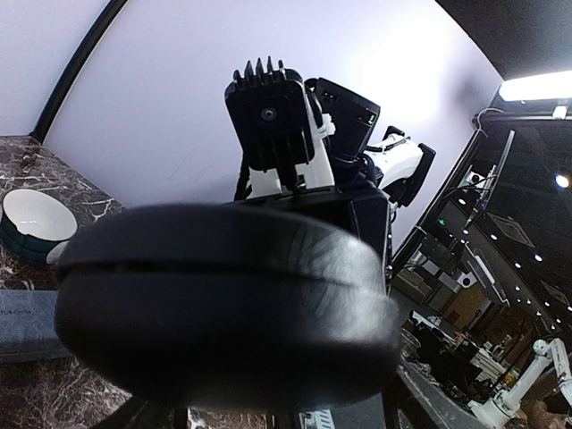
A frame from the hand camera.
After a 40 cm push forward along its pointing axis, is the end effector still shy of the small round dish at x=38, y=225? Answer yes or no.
no
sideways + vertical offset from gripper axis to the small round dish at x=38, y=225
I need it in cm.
The sideways and vertical offset from the gripper's axis to the small round dish at x=38, y=225 is 30.4 cm to the left and 4.8 cm down.
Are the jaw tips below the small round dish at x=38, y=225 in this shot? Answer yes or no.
Yes.
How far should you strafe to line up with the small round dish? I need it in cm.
30.4 cm to the left to line up with the small round dish.
